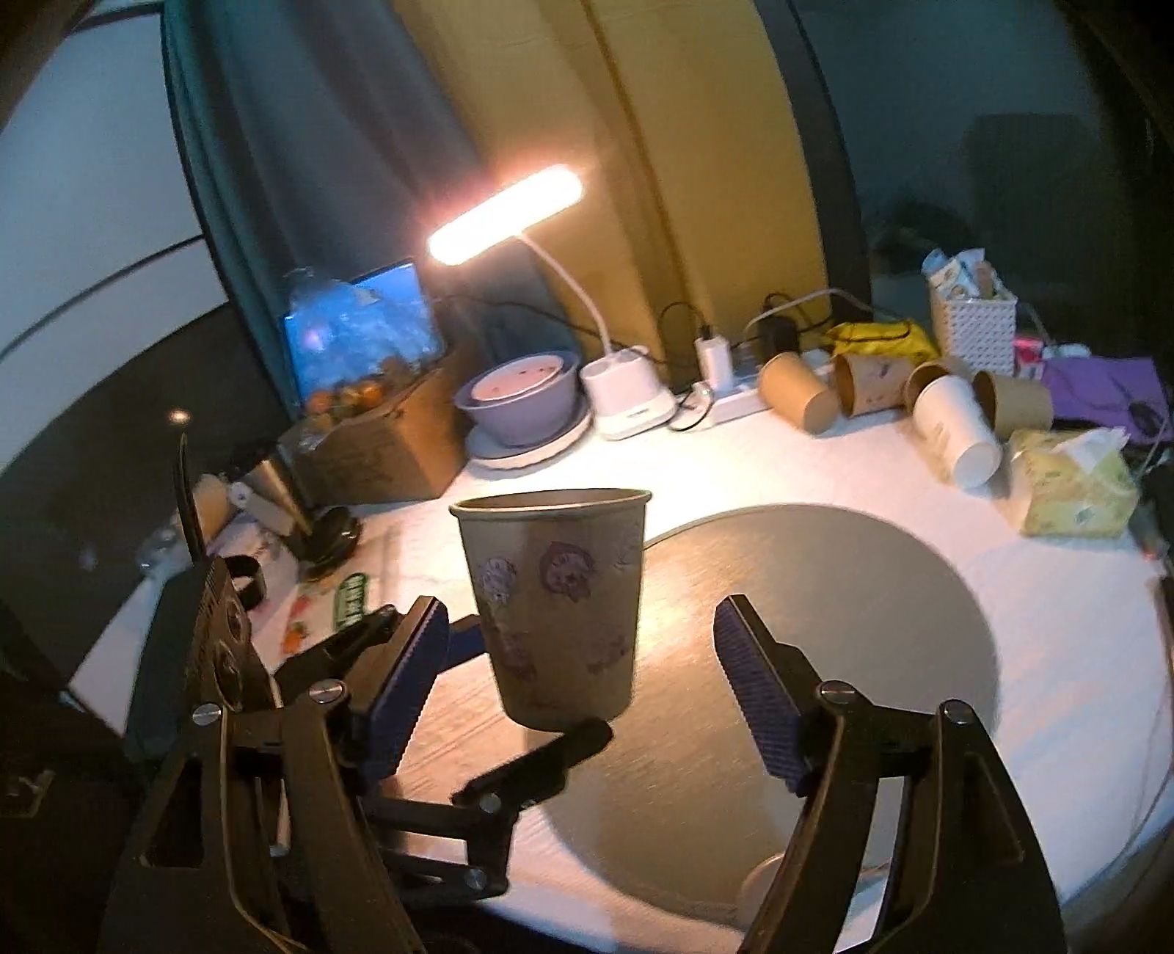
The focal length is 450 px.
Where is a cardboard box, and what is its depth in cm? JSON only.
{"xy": [397, 452], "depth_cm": 52.4}
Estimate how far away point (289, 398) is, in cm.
60.3
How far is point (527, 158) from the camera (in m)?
0.414
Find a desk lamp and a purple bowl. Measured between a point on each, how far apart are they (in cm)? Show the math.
Desk lamp: pixel (629, 398), depth ≈ 57.4 cm
Purple bowl: pixel (527, 419), depth ≈ 54.2 cm
Offset in the image plane ≈ 13.1 cm
Depth offset = 57.4 - 54.2 = 3.2 cm
Total distance = √(offset in the image plane² + depth offset²) = √(13.1² + 3.2²) = 13.5 cm
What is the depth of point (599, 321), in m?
0.533
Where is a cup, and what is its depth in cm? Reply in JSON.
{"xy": [556, 561], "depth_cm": 12.5}
